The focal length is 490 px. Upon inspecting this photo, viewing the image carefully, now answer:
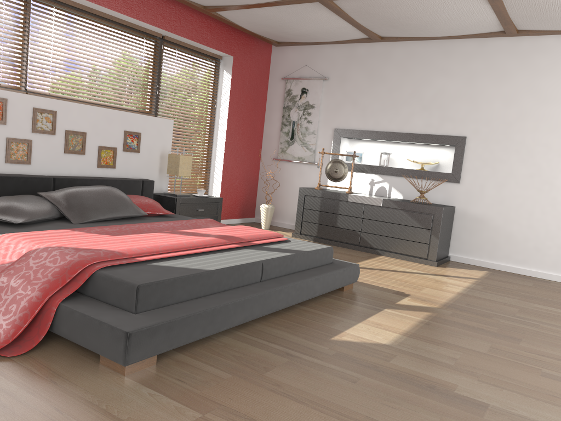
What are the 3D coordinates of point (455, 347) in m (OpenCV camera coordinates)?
(0.94, 0.74, 2.62)

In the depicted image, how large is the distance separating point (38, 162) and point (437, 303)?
334cm

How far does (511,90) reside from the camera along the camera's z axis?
503 centimetres

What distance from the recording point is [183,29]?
5237 millimetres

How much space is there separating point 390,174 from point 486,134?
112cm

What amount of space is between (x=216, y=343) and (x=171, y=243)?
28.5 inches

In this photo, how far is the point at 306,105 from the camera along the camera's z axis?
6.33 metres

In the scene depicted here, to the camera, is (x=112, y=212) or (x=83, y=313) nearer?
(x=83, y=313)

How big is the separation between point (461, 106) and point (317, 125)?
178 cm

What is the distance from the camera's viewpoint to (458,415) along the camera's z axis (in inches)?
73.6

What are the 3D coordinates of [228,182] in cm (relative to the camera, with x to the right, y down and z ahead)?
(-67, -36, 625)

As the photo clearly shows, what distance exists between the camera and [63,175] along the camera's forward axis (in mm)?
4208

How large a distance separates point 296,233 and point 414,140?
174 cm

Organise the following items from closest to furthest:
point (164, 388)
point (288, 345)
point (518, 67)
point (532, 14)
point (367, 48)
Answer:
point (164, 388) < point (288, 345) < point (532, 14) < point (518, 67) < point (367, 48)

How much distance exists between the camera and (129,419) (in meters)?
1.60

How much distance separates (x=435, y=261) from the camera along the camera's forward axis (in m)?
4.93

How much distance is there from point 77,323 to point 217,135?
4377 millimetres

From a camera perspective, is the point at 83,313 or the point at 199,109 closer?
the point at 83,313

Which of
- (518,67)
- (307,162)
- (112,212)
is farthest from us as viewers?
(307,162)

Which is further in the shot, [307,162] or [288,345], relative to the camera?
[307,162]

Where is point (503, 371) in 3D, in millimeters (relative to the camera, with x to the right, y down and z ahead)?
(1083, 783, 2357)

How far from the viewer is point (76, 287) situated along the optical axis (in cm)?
215

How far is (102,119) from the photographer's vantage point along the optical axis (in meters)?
4.45
